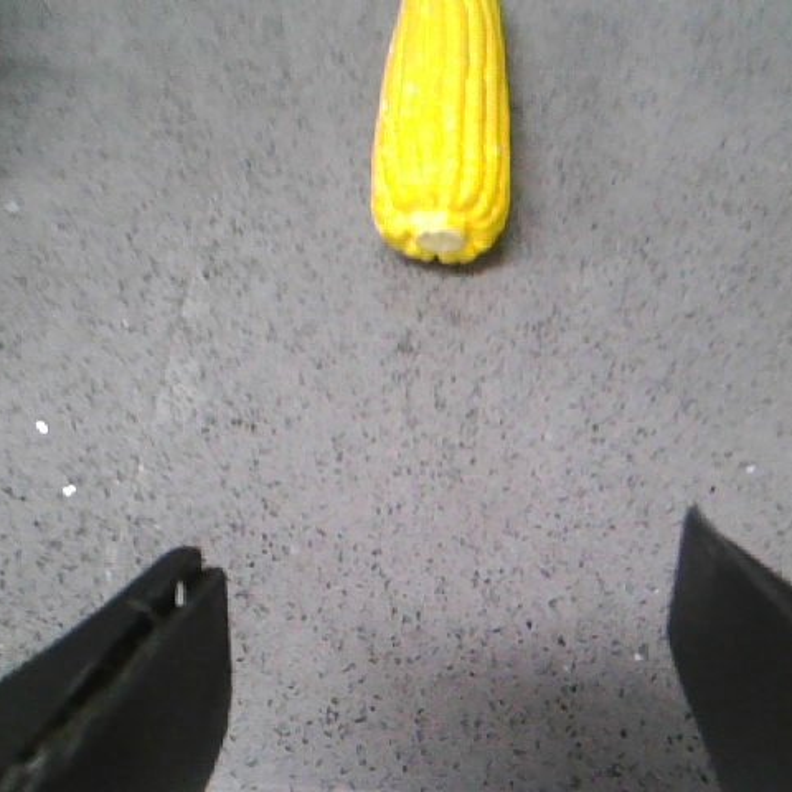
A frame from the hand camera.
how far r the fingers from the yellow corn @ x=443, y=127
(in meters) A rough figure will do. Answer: 0.21 m.
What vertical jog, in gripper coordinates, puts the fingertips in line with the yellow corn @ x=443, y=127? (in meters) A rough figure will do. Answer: Up: 0.05 m.
